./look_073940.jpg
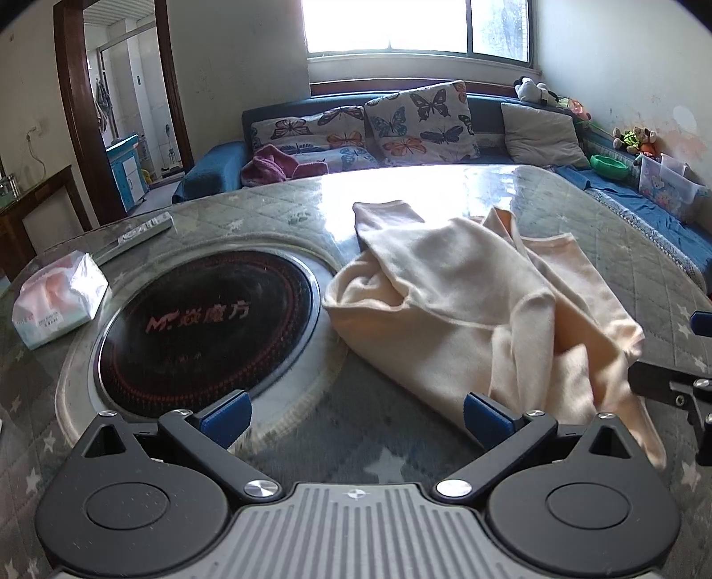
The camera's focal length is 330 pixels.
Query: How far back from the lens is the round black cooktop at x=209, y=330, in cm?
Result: 26.1 centimeters
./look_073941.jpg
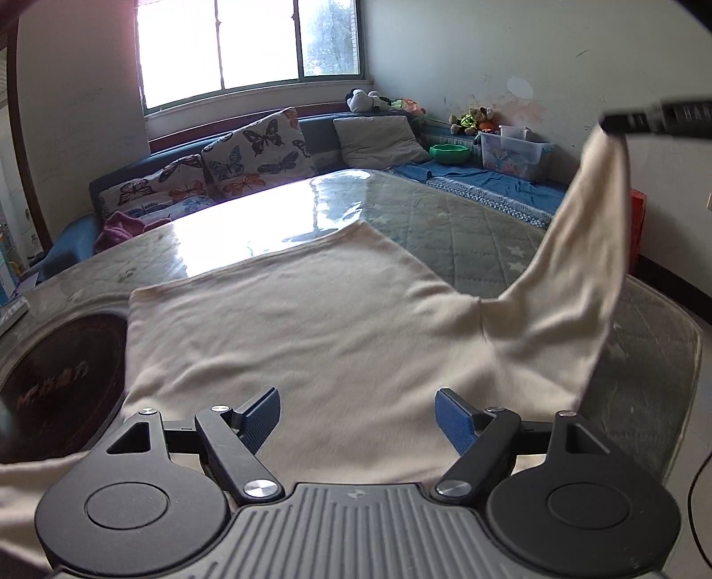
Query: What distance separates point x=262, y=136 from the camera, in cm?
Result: 162.6 centimeters
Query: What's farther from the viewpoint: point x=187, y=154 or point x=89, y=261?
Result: point x=187, y=154
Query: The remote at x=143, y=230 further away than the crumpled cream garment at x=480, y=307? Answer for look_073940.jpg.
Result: yep
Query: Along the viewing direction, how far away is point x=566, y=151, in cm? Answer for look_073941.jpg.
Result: 151.9 centimeters
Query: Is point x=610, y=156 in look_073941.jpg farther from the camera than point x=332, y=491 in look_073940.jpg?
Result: yep
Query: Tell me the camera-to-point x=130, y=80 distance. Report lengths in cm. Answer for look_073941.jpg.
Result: 115.7 centimeters
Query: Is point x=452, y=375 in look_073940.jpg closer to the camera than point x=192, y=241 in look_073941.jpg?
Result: yep
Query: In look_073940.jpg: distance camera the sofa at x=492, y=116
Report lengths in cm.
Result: 166.3 centimeters
